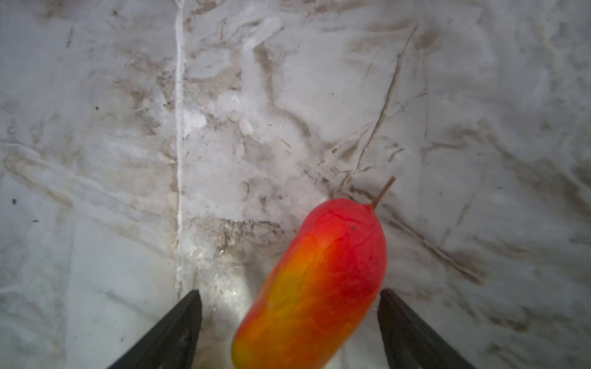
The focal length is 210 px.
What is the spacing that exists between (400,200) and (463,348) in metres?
0.07

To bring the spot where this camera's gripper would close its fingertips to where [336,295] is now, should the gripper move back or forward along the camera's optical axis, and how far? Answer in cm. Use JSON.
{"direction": "back", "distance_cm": 1.8}

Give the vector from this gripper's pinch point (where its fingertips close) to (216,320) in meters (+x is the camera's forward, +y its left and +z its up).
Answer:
(0.028, 0.043, -0.026)

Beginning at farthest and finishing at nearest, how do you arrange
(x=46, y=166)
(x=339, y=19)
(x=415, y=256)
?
(x=46, y=166), (x=339, y=19), (x=415, y=256)

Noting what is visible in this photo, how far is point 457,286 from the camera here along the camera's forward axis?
4.17 inches

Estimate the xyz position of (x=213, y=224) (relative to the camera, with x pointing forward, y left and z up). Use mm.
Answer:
(129, 49, -25)

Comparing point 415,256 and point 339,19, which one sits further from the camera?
point 339,19

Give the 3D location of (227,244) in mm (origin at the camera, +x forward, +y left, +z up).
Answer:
(126, 39, -36)

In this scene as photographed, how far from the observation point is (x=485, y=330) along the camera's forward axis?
10.2 centimetres

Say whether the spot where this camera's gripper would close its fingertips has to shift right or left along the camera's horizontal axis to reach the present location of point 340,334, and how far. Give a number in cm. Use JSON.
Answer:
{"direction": "right", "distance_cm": 2.0}

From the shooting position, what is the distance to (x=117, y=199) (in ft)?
0.46

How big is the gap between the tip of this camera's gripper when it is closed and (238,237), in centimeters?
4.8

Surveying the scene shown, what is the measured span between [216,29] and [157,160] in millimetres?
95

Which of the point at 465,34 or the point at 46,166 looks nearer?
the point at 465,34

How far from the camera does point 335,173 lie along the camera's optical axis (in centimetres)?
12.2

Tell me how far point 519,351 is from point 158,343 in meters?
0.16

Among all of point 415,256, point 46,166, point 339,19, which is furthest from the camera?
point 46,166

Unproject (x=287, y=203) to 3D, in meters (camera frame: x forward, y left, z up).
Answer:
(0.124, 0.002, -0.012)

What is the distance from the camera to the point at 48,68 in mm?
164

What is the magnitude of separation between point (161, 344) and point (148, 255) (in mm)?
85

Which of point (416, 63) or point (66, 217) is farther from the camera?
point (66, 217)

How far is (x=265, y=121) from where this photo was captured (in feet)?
0.43

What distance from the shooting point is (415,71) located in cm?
12.2

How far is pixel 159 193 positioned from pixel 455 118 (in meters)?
0.18

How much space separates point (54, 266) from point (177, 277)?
0.09 meters

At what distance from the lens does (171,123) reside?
142 mm

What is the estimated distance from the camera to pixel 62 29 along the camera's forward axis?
167 millimetres
